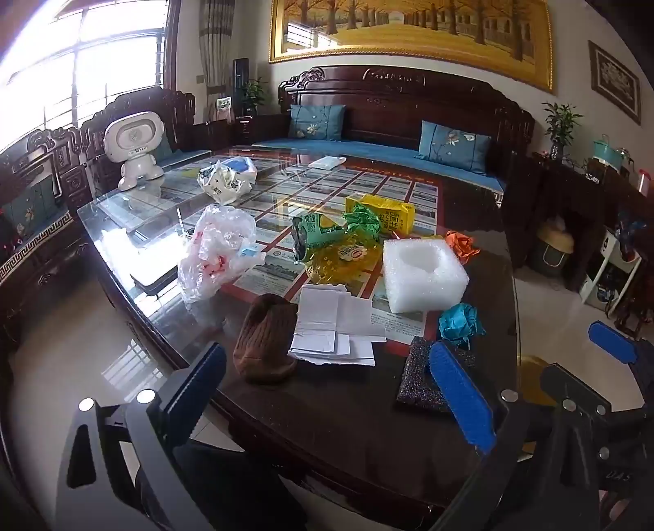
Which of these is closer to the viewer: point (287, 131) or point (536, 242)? point (536, 242)
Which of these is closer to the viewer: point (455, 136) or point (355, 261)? point (355, 261)
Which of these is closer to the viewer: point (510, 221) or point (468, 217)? point (468, 217)
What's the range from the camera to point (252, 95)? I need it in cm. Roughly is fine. 186 centimeters
